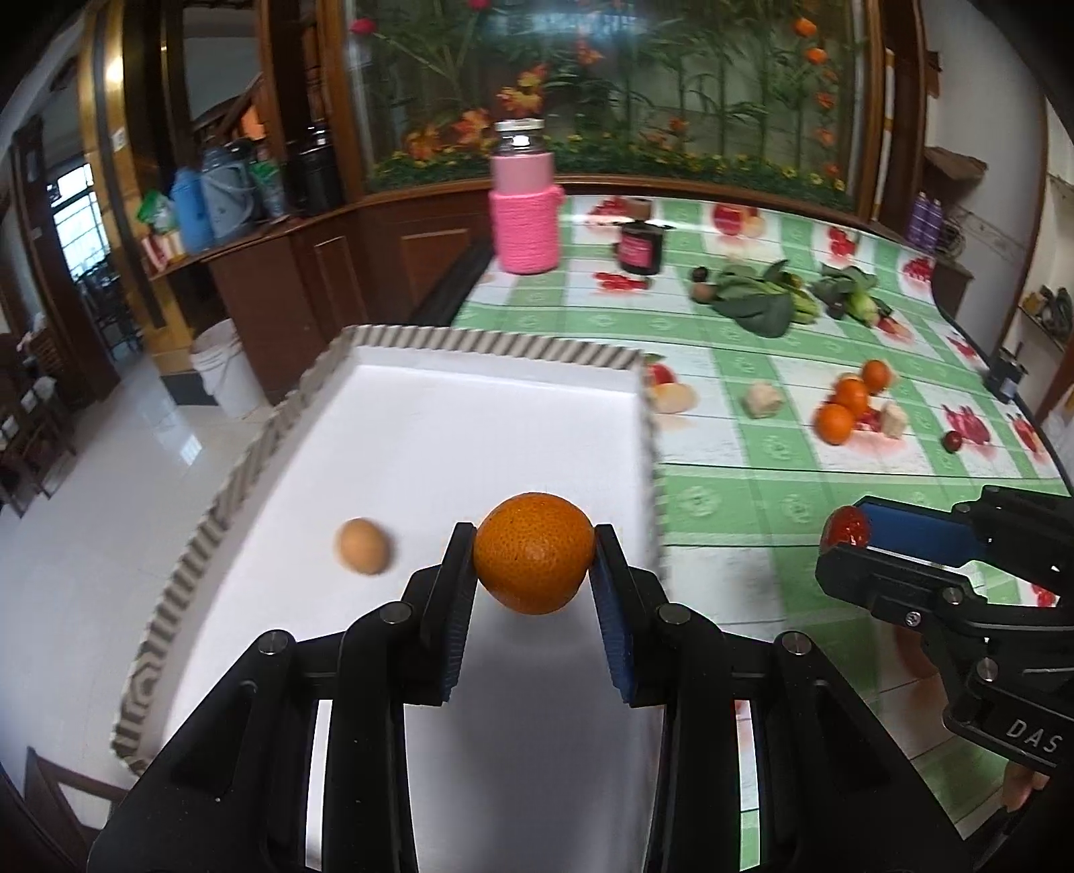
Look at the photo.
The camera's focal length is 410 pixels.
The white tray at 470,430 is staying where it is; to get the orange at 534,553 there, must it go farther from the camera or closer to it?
Farther.
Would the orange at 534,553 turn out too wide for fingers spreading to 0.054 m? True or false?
False.
